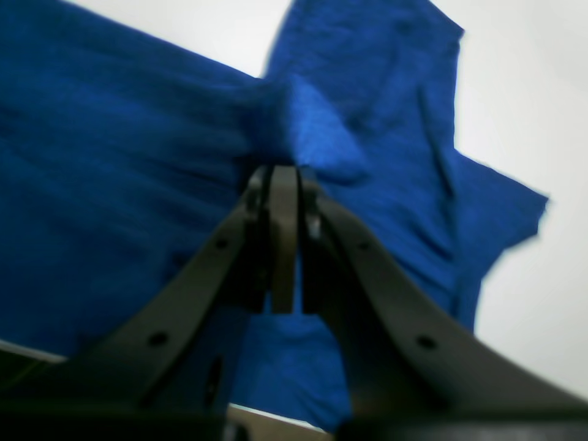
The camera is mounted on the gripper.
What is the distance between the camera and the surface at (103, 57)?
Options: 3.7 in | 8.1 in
8.1 in
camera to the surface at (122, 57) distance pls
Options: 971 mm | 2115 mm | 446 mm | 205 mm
205 mm
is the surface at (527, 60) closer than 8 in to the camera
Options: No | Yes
No
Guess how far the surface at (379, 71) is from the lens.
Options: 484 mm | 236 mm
236 mm
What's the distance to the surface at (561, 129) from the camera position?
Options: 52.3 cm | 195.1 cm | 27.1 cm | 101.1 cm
27.1 cm
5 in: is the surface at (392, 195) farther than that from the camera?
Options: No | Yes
Yes
